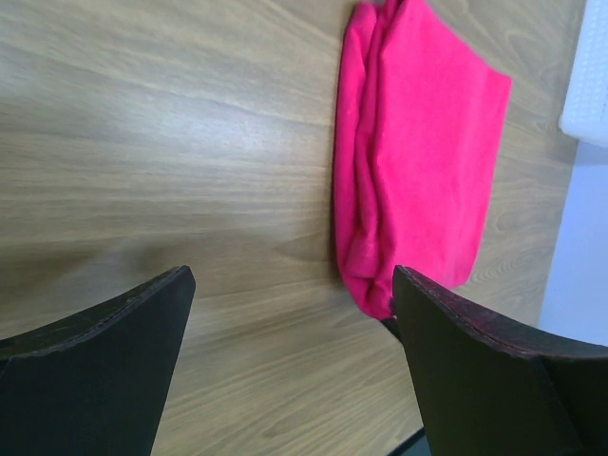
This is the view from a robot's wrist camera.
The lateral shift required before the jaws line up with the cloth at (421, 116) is 8.9 centimeters to the right.
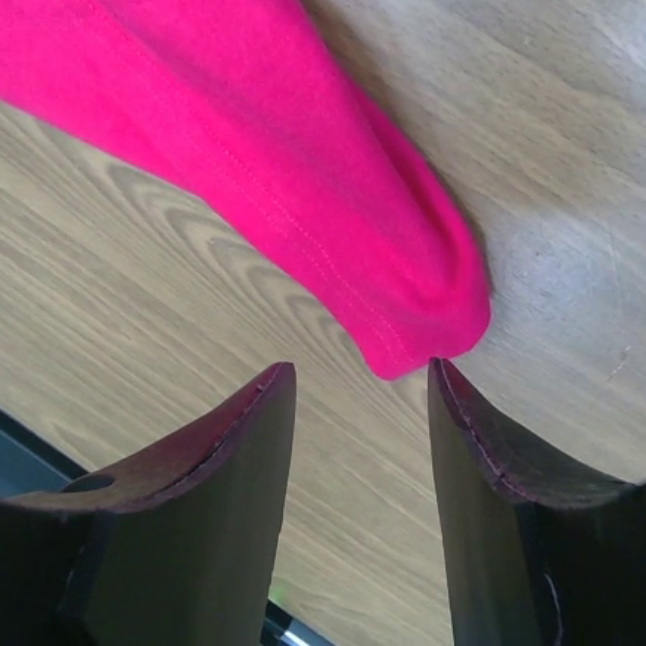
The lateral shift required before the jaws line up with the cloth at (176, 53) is 5.8 centimeters to the left.
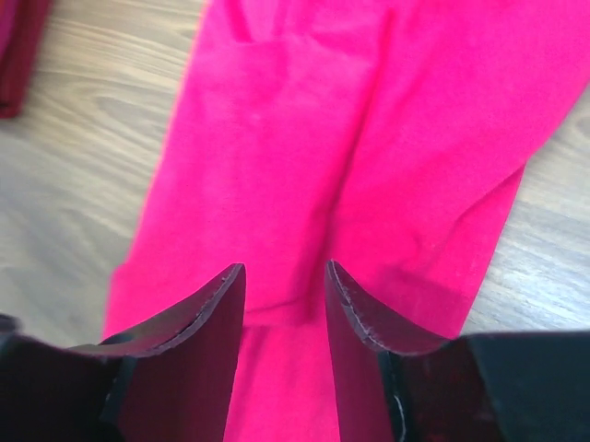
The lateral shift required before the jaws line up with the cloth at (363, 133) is 4.3 centimeters to the right.
